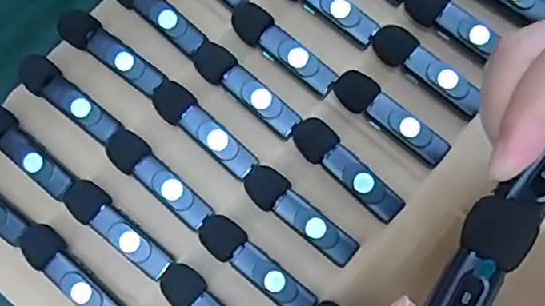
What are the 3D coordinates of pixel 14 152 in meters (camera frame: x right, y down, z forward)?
(-0.133, 0.000, 0.298)

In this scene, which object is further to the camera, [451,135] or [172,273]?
[451,135]

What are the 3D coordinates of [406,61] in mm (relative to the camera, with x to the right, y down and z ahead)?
(69, -47, 308)

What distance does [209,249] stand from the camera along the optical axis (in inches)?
11.38

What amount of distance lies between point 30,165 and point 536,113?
234 mm

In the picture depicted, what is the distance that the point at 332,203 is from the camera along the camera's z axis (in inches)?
12.08

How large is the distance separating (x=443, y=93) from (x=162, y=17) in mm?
151

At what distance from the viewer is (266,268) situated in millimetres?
284

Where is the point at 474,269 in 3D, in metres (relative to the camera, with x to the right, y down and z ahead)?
(0.059, 0.034, 0.173)

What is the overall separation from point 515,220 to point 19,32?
282mm

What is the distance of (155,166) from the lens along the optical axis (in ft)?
0.973

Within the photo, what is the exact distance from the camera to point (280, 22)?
0.336 metres

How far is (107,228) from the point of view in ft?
0.946

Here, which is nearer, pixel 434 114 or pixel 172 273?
pixel 172 273

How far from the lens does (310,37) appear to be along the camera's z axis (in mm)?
331

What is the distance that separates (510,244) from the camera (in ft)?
0.579

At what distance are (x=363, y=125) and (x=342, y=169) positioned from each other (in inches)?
1.24

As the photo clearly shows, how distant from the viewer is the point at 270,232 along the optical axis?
30.2 cm

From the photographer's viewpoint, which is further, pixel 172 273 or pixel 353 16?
pixel 353 16

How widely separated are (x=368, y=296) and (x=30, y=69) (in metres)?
0.211
